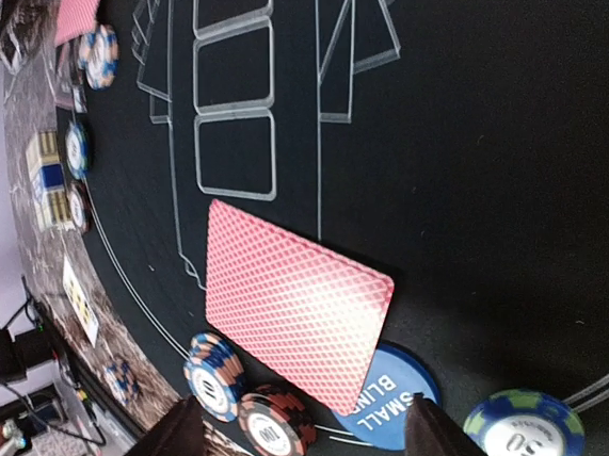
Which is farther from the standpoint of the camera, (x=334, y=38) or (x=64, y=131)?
(x=64, y=131)

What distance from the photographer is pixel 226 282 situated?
0.163 m

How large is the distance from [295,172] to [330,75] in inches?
1.42

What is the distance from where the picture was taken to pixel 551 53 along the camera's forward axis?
71 millimetres

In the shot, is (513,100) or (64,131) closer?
(513,100)

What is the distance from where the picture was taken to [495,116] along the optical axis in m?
0.085

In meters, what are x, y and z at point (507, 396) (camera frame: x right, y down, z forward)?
(0.063, 0.052, 0.093)

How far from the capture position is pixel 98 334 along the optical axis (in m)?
0.316

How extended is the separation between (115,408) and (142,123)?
1.151ft

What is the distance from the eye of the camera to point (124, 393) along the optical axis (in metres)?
0.271

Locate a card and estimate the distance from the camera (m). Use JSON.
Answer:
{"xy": [298, 303], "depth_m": 0.138}

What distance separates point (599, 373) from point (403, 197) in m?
0.083

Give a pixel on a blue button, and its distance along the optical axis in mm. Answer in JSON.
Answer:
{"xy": [394, 394], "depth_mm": 119}

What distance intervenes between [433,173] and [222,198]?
0.297 ft

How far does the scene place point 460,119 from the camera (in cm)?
9.1

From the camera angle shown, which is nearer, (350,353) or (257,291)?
(350,353)

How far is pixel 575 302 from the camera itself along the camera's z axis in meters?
0.080

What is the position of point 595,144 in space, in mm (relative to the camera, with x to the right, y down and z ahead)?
(73, -21, 70)

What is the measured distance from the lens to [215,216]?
15.8 cm
